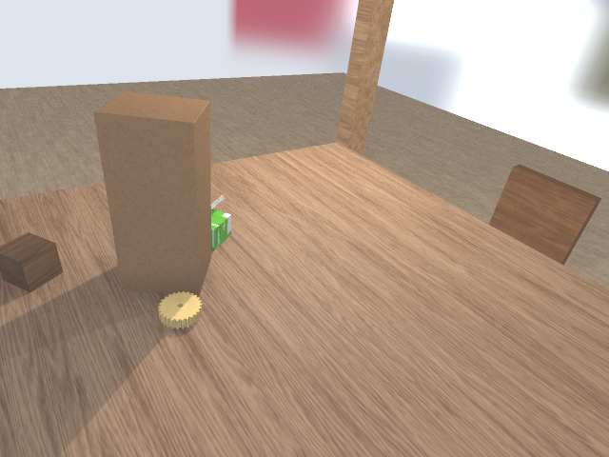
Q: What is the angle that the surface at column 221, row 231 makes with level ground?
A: 89°
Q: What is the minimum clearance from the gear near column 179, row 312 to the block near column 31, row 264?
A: 16.0 cm
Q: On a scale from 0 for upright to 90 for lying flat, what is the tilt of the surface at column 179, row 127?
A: 2°
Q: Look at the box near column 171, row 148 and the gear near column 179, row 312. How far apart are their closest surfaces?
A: 0.9 cm
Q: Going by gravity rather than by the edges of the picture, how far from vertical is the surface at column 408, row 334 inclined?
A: 90°
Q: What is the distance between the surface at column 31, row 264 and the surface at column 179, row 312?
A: 19.8 cm
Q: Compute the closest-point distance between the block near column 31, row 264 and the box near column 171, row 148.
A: 8.9 cm
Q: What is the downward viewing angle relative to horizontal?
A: 32°
